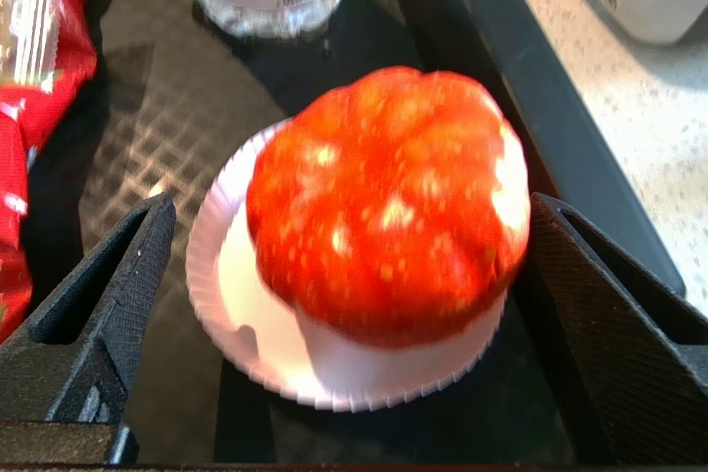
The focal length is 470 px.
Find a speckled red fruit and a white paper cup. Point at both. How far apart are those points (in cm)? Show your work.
Speckled red fruit: at (387, 200), depth ~ 10.3 cm
White paper cup: at (327, 372), depth ~ 13.5 cm
Difference in the image plane ~ 5.0 cm
Depth difference = 13.5 - 10.3 = 3.2 cm
Straight-line distance = sqrt(difference in the image plane**2 + depth difference**2) = sqrt(5.0**2 + 3.2**2) = 5.9 cm
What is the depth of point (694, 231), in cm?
16.9
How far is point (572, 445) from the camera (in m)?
0.14
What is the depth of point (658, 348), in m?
0.07
